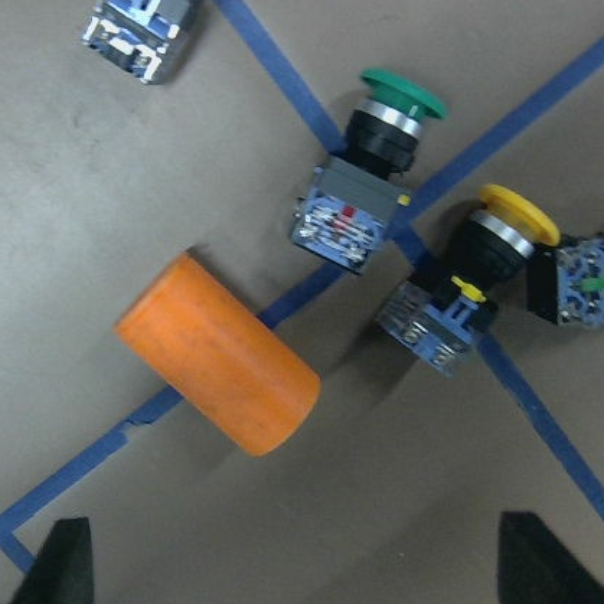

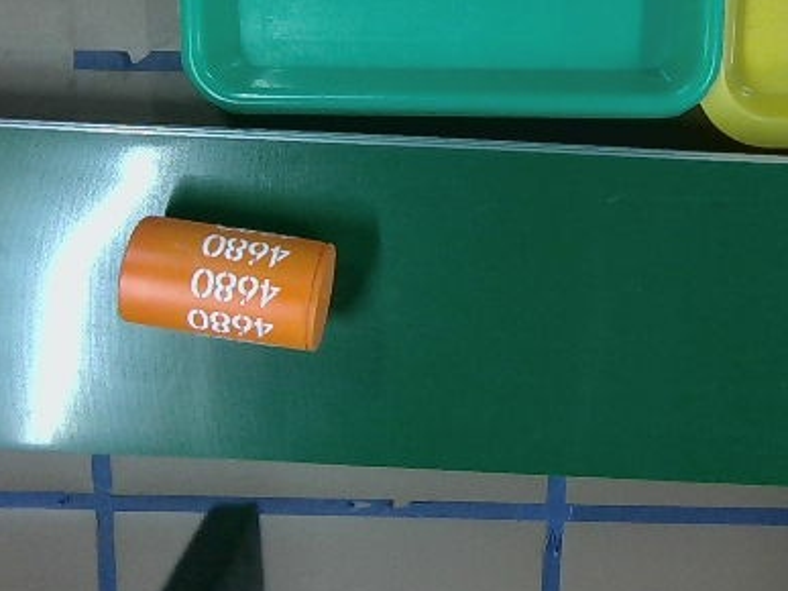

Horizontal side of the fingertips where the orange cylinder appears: left
